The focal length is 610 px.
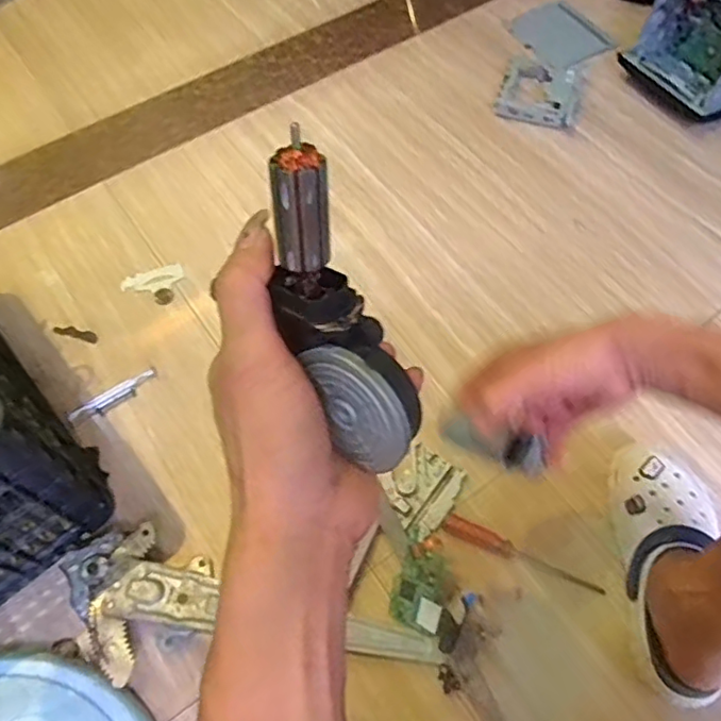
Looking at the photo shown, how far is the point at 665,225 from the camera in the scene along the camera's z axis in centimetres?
95.1

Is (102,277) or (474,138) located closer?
(102,277)

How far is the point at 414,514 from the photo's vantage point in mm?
738

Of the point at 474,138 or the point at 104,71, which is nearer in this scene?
the point at 474,138

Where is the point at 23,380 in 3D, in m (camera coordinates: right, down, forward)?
(-0.450, 0.026, 0.816)

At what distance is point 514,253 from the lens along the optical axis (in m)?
0.943

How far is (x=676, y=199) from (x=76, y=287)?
0.950 meters

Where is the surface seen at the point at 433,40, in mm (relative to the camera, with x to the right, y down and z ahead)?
(140, -616, 1176)

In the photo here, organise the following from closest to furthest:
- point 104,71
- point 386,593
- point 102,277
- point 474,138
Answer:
point 386,593, point 102,277, point 474,138, point 104,71

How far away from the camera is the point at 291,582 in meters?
0.230

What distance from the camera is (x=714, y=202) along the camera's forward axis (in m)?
0.971

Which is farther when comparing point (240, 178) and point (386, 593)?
point (240, 178)

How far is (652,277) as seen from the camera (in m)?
0.922

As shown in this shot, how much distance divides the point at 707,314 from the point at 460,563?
0.523 meters

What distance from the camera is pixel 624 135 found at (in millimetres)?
1033

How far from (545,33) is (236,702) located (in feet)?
4.152

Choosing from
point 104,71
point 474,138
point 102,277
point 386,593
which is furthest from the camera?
point 104,71

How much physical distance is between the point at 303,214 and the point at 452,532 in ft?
1.915

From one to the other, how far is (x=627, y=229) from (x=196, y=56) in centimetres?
84.4

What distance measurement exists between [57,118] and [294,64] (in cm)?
44.1

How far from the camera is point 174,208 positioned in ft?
3.261

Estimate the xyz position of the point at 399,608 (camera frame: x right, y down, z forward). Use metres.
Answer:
(0.044, 0.280, 0.687)

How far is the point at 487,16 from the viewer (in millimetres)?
1188
